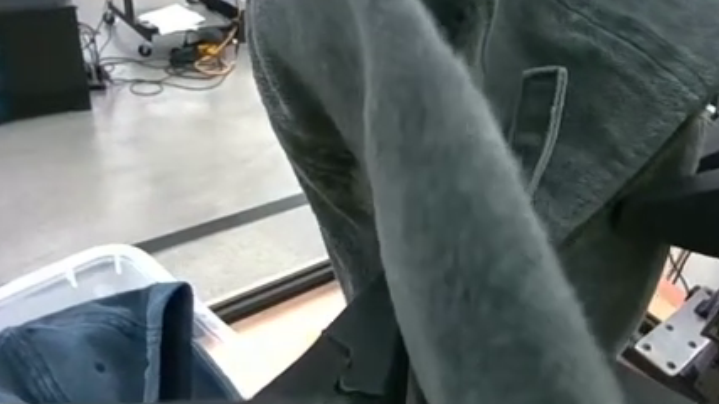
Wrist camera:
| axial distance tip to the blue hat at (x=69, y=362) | 0.207 m. |
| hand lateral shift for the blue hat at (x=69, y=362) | 0.228 m left. |
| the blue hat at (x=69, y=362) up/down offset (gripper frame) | 0.173 m down. |
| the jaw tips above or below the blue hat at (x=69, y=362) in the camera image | Above. |
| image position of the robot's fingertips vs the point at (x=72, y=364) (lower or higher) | Higher. |
